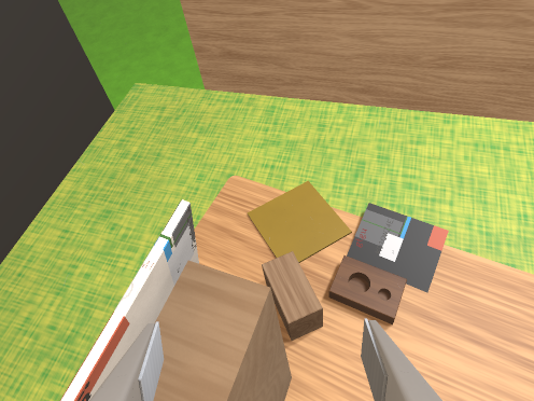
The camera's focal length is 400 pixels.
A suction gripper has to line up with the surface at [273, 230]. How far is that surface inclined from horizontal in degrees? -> 0°
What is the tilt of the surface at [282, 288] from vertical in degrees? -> 90°
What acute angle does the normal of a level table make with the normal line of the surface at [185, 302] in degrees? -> 0°
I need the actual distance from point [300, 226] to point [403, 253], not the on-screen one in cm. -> 11.2 cm
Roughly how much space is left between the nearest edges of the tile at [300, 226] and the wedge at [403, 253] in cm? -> 0.5 cm
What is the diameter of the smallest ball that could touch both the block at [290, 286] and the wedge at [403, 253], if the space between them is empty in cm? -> 5.5 cm
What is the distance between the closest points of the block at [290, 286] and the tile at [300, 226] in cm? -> 0.6 cm
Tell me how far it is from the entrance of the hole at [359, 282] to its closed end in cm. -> 1.1 cm
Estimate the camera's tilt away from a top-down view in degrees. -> 36°
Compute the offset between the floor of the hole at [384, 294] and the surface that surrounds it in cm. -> 0.7 cm
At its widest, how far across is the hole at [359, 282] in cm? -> 2.1 cm
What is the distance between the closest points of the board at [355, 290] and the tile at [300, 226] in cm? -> 2.4 cm
